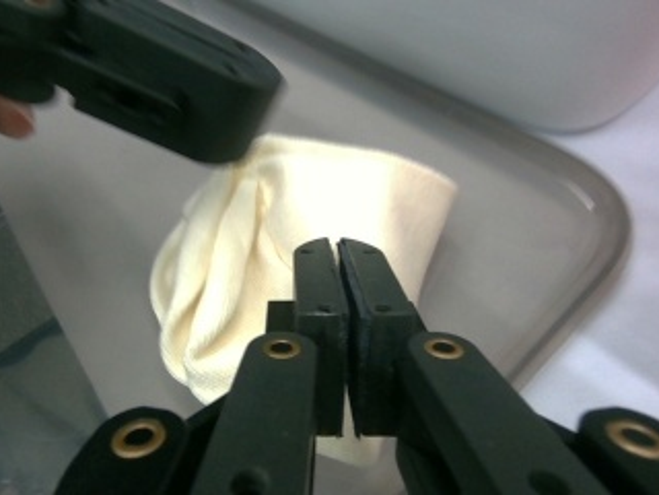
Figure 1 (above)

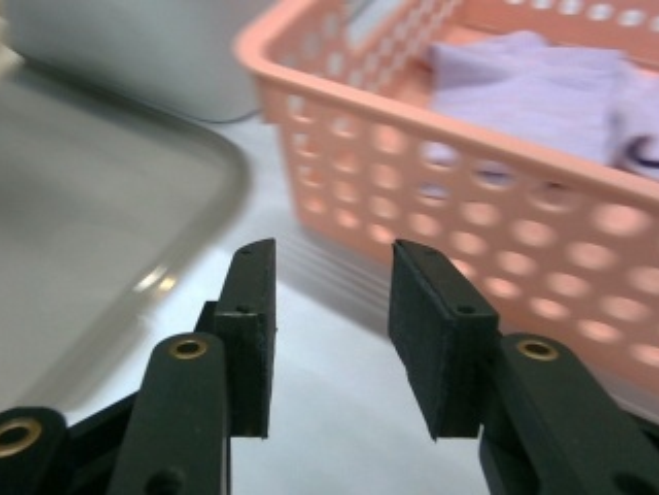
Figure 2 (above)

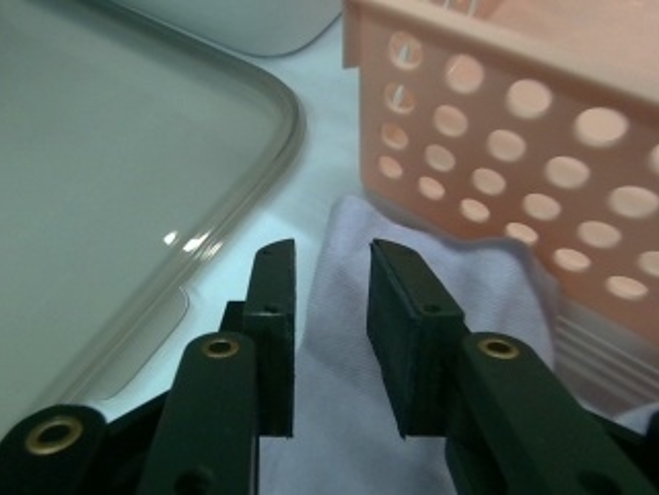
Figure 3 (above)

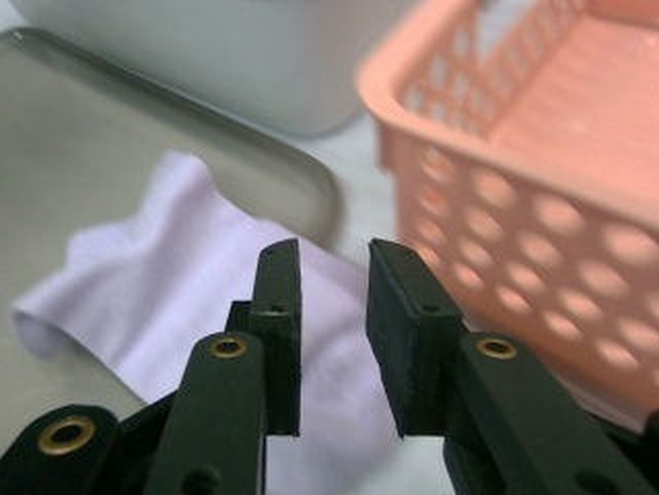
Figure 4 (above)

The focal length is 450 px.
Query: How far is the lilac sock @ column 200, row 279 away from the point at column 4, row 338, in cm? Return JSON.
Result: {"result_cm": 8.9}
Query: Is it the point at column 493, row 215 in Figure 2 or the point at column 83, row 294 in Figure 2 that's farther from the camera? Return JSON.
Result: {"result": "point at column 83, row 294 in Figure 2"}
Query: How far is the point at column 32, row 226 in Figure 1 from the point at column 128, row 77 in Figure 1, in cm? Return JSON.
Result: {"result_cm": 13.4}
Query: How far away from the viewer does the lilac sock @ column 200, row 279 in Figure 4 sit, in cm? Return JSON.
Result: {"result_cm": 17.7}
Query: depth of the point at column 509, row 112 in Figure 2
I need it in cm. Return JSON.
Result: {"result_cm": 22.1}
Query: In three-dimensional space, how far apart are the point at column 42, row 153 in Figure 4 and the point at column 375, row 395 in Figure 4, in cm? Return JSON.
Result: {"result_cm": 22.2}
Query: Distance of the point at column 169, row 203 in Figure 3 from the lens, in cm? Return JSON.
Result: {"result_cm": 17.0}
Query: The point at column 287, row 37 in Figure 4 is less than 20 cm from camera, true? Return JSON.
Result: {"result": true}
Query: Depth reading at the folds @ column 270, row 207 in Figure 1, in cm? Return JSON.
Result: {"result_cm": 11.1}
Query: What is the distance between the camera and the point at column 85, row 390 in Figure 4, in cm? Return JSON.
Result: {"result_cm": 16.2}
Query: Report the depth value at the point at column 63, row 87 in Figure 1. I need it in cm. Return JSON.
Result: {"result_cm": 7.9}
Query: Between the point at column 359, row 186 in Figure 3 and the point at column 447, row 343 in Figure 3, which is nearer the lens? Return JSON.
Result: {"result": "point at column 447, row 343 in Figure 3"}
